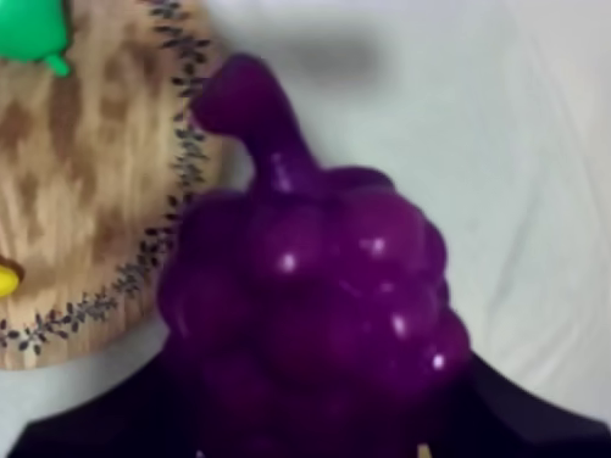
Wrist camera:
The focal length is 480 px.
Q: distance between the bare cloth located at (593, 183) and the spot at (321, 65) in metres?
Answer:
0.254m
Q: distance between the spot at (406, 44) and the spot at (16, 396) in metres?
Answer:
0.363m
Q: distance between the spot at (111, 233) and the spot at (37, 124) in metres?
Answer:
0.086m
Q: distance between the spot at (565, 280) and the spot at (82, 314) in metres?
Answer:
0.368m
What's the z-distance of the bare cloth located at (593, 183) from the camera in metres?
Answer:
0.353m
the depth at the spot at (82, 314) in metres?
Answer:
0.267m
